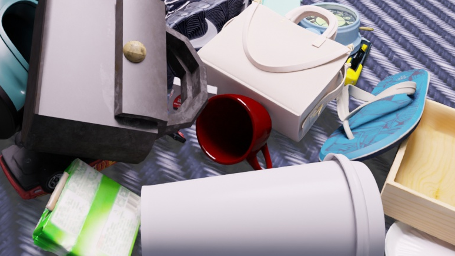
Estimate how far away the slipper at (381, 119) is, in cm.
75.2
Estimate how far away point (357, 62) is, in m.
0.92
